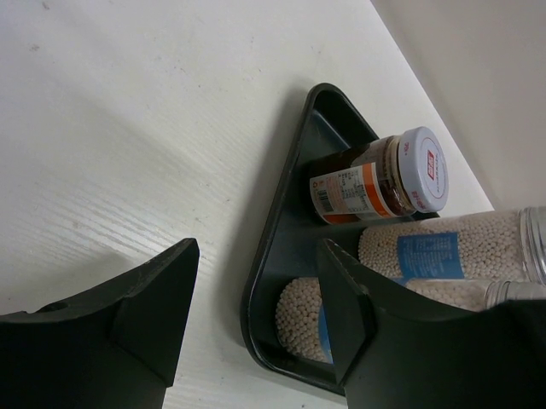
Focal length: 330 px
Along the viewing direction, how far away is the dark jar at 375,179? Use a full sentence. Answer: Looking through the camera, the dark jar at 375,179 is about 234mm away.
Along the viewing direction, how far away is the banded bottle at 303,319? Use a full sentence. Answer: Looking through the camera, the banded bottle at 303,319 is about 217mm away.
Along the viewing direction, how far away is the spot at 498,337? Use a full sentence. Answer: Looking through the camera, the spot at 498,337 is about 36mm away.
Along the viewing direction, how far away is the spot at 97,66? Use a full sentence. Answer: Looking through the camera, the spot at 97,66 is about 177mm away.
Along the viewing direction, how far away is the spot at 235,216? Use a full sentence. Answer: Looking through the camera, the spot at 235,216 is about 227mm away.
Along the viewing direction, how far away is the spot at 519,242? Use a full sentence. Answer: Looking through the camera, the spot at 519,242 is about 234mm away.
